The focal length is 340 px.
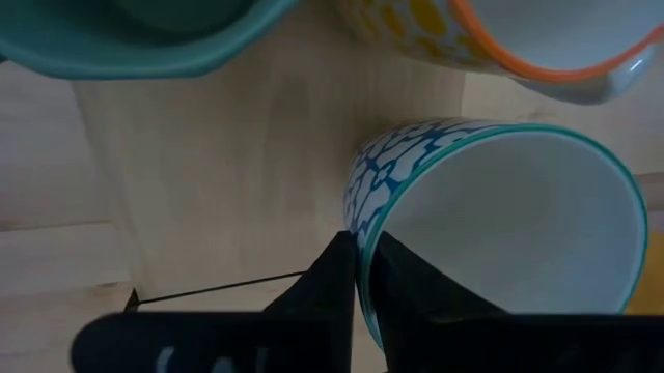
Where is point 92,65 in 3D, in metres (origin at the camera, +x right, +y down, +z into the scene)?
(-0.046, -0.023, 0.063)

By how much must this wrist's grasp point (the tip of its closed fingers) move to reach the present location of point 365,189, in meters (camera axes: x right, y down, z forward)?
(0.000, -0.019, 0.000)

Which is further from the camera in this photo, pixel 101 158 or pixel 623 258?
pixel 101 158

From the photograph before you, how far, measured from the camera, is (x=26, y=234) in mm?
200

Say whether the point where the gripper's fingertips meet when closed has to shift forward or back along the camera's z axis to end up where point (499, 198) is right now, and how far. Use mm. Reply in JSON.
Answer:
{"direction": "forward", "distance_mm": 30}

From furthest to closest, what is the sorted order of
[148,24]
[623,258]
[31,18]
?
[148,24] > [623,258] > [31,18]

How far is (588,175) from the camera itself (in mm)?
106

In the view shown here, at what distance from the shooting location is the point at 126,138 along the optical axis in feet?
0.503

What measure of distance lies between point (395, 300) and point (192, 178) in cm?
13.1

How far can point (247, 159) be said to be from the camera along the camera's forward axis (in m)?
0.172

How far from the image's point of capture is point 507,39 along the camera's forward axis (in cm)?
7.6

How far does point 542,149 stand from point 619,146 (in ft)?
0.880

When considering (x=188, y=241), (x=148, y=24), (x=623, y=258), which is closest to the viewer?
(x=623, y=258)

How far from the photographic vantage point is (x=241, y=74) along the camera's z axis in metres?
0.155

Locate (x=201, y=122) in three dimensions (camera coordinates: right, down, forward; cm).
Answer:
(-6.3, -3.2, 15.9)

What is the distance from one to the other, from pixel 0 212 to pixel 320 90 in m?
0.197

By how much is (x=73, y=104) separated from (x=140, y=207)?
0.240 ft

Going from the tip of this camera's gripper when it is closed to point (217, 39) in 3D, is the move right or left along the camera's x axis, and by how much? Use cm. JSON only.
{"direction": "left", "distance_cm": 3.5}

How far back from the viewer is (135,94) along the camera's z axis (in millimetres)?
147

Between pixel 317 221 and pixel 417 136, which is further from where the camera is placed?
pixel 317 221

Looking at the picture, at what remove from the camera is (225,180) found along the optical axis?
0.173m

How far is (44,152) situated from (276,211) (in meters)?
0.134

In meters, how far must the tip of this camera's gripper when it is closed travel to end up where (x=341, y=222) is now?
0.094

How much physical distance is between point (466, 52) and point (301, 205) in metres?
0.129

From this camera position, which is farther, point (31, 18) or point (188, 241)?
point (188, 241)

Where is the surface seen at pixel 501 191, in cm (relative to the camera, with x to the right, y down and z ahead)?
(6.9, 0.1, 13.8)

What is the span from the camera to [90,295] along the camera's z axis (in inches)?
8.96
